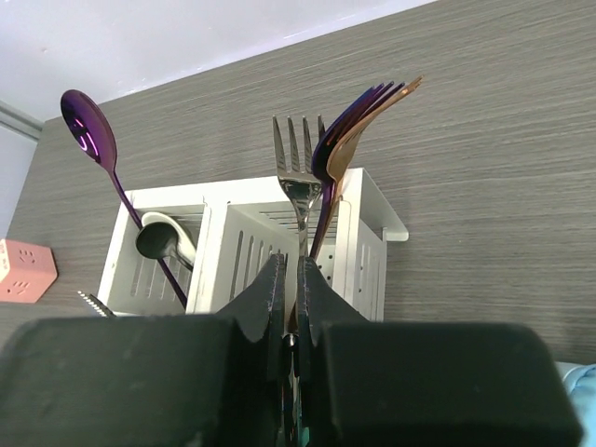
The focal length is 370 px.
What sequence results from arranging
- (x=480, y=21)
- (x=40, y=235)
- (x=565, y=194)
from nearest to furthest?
(x=565, y=194) < (x=480, y=21) < (x=40, y=235)

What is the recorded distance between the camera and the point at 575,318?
23.7cm

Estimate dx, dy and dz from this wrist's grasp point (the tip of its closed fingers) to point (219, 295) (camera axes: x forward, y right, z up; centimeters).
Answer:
(6.7, -4.5, -2.5)

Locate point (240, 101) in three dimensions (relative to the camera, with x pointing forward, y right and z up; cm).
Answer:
(44.1, -7.1, 14.8)

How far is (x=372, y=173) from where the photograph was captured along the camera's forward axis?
0.334 meters

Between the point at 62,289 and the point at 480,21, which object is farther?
the point at 62,289

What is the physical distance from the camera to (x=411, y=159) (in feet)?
1.055

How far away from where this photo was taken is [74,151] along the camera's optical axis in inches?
22.75

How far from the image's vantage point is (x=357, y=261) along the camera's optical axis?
186mm

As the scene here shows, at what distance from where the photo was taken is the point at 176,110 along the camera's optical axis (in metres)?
0.492

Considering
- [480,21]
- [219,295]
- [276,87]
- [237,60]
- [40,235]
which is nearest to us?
[219,295]

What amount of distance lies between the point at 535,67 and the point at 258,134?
268 millimetres

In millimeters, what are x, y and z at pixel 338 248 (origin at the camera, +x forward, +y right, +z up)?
(185, 20, -13)

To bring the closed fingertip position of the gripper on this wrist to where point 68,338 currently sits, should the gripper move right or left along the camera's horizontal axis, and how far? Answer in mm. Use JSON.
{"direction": "left", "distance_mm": 19}

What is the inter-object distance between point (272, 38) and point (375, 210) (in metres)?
0.296

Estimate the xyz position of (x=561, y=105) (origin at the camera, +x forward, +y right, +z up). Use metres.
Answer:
(0.280, 0.203, 0.091)

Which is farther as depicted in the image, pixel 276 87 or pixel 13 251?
pixel 13 251

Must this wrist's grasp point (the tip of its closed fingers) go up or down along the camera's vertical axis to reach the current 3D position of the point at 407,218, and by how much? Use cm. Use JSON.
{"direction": "up", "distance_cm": 2.2}

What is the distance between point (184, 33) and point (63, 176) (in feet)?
1.008

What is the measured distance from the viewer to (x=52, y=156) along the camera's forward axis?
60.5 cm

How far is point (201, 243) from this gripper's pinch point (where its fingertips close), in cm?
9.7

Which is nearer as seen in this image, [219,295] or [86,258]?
[219,295]

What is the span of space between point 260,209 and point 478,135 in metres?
0.198

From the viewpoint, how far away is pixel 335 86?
1.260 ft

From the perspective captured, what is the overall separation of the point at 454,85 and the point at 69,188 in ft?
1.789

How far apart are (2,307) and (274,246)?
19.84 inches

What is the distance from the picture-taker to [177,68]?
500mm
